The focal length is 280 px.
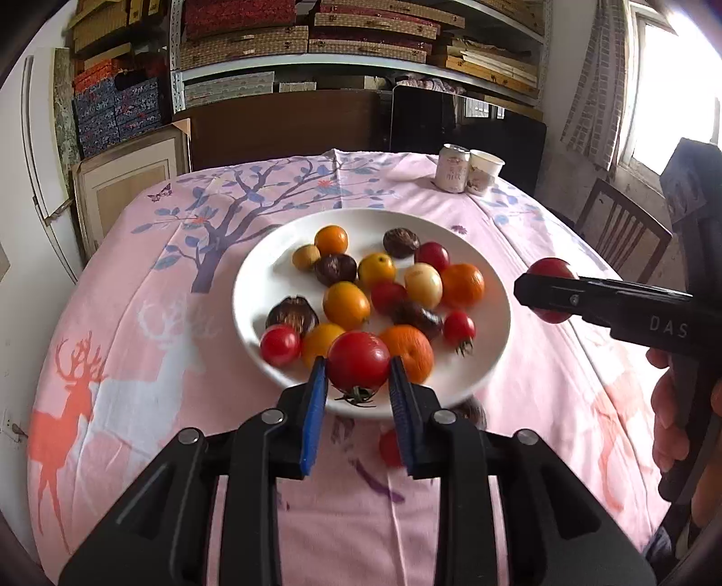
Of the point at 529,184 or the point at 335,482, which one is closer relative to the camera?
the point at 335,482

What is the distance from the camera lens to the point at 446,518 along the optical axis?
1.74 inches

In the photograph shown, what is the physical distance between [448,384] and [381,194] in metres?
0.361

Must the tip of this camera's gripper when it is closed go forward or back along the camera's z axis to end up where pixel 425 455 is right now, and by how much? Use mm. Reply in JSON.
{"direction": "back", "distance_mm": 63}

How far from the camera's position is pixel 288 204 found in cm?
41.7

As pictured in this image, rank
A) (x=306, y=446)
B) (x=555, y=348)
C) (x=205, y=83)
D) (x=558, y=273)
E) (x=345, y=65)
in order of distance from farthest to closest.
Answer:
(x=345, y=65)
(x=205, y=83)
(x=555, y=348)
(x=558, y=273)
(x=306, y=446)

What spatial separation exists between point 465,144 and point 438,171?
86.7 cm

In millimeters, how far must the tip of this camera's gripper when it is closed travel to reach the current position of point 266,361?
79

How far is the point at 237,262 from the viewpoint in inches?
11.93

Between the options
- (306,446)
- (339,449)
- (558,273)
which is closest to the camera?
(306,446)

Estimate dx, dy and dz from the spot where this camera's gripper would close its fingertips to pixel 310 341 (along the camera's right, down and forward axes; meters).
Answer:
(-0.032, -0.004, 0.057)

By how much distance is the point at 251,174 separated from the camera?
49.5 centimetres

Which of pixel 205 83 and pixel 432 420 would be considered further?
pixel 205 83

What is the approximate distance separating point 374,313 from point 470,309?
0.317ft

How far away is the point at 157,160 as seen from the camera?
82.2 centimetres

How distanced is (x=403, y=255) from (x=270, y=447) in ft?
0.873

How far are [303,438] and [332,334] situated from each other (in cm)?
11.8

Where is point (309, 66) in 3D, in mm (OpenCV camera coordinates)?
(-212, -1027, 905)

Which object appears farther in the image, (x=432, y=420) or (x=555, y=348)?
(x=555, y=348)

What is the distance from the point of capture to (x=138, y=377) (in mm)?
182

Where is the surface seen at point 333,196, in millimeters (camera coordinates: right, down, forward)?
(-40, -167, 442)

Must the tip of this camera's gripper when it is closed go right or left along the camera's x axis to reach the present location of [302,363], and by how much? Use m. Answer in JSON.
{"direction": "left", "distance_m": 0.039}

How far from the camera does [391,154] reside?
631 mm

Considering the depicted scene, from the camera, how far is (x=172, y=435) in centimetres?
15.7

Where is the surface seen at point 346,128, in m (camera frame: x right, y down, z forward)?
(-0.046, -0.729, 1.045)

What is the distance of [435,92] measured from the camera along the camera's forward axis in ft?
3.053

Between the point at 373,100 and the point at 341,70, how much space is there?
233 millimetres
